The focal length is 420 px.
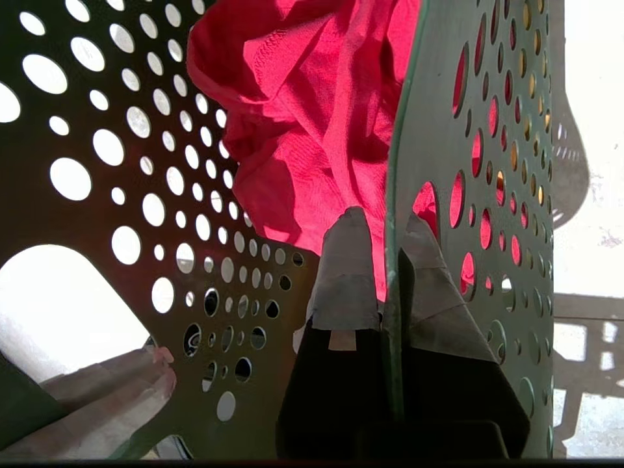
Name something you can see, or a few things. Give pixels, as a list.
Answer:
- pink cloth (314,110)

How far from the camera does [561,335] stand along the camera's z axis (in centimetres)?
47.7

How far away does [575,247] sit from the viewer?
1.385ft

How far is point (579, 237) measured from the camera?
416mm

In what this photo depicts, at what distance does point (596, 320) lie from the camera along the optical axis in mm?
451

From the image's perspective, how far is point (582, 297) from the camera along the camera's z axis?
0.445m
